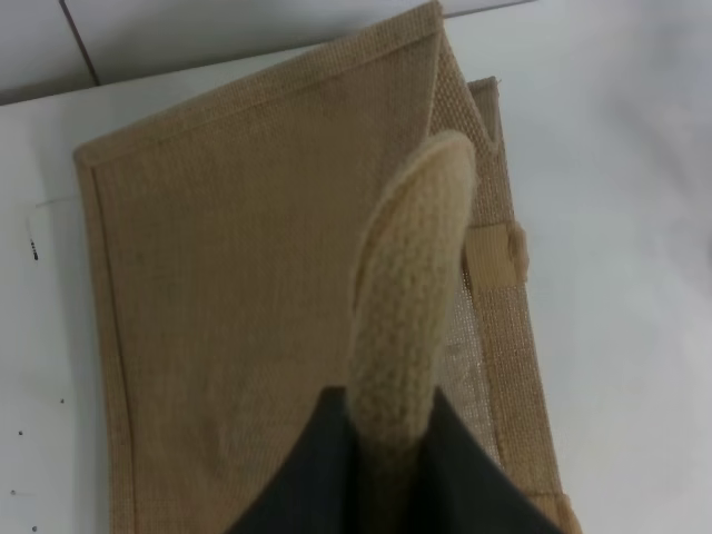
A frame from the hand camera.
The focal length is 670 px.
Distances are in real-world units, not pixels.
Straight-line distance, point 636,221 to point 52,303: three hundred thirty millimetres.
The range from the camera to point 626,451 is three hundred sixty-four millimetres.
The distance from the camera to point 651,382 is three hundred seventy-three millimetres.
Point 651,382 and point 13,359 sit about three hundred forty-three millimetres from each other.
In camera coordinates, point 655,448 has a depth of three hundred sixty-seven millimetres.
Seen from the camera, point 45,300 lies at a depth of three hundred sixty-nine millimetres.
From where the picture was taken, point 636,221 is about three hundred ninety-one millimetres away.
